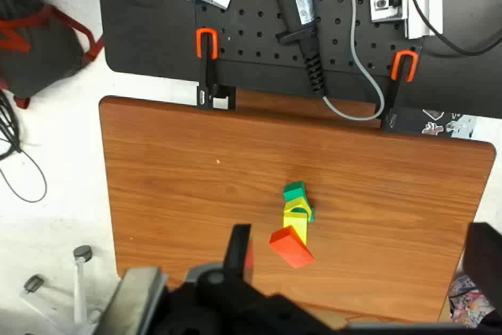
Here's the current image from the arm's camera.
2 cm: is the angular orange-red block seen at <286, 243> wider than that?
Yes
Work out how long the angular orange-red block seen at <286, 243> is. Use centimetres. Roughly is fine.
6 cm
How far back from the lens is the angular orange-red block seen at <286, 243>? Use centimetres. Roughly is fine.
47 cm
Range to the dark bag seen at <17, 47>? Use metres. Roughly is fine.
1.14 m
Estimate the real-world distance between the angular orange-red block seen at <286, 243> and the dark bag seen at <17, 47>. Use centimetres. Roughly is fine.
114 cm
